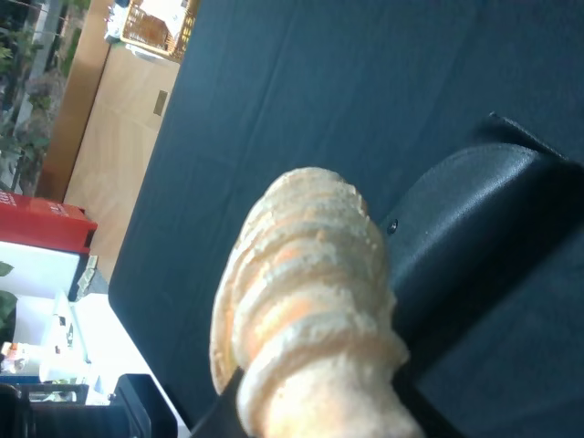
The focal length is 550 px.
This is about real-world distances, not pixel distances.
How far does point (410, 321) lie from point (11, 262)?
280.4 centimetres

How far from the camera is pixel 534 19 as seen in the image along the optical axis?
0.317m

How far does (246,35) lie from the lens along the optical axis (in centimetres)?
57.5

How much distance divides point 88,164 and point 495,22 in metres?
3.298

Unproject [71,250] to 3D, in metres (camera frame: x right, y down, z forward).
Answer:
(-1.150, 0.156, 2.899)

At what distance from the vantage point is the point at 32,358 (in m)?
1.515

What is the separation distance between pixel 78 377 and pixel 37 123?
10.216 ft

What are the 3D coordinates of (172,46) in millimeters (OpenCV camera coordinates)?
(-246, -354, 1137)

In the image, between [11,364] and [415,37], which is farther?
[11,364]

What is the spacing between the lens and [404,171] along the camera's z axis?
36.9cm

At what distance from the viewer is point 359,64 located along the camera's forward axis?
42.6cm

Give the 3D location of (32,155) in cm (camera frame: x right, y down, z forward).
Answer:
(-183.8, -45.4, 394.7)

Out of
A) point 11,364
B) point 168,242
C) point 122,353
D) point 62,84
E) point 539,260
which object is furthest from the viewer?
point 62,84

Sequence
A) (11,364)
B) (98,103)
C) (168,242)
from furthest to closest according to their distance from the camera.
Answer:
(98,103)
(11,364)
(168,242)

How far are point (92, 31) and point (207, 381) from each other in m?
3.634

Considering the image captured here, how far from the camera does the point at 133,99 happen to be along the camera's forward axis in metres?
2.999

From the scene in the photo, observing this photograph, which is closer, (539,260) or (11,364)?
(539,260)

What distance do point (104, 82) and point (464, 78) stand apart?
3446 millimetres

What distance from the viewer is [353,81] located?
0.427 metres

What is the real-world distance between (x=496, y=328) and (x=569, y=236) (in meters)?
0.059

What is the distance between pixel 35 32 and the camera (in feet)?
12.926

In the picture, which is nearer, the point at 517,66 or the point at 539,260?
the point at 539,260

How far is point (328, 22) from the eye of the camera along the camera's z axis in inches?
18.41
